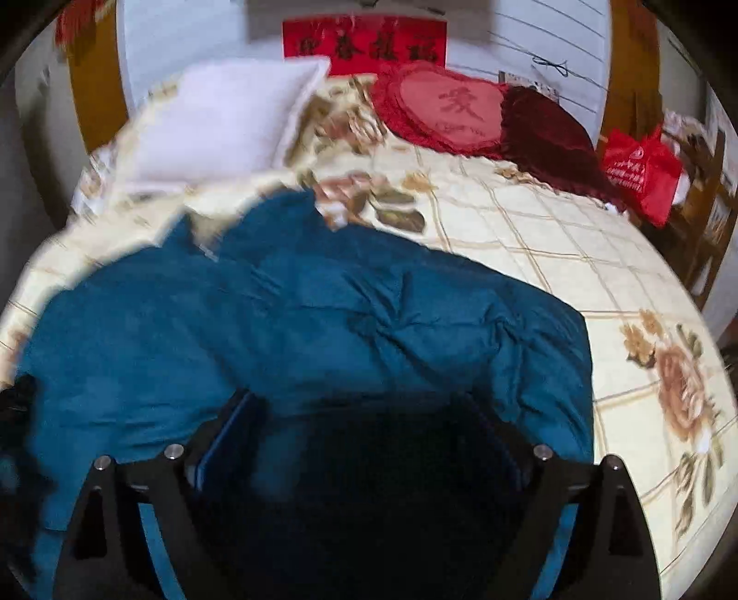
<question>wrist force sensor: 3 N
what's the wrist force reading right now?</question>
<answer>The wrist force sensor reads 3 N.</answer>
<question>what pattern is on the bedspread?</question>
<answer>flowers and crossing lines</answer>
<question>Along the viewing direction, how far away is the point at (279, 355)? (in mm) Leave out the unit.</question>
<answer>115</answer>
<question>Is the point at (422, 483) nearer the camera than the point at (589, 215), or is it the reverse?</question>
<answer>point at (422, 483)</answer>
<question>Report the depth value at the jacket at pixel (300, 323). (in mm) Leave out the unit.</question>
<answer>122</answer>
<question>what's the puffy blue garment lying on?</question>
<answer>It's lying on the bed, on top of the cream bedding.</answer>
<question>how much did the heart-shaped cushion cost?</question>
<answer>can't tell from the photo</answer>
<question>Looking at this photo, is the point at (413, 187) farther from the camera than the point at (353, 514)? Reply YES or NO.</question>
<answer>YES</answer>
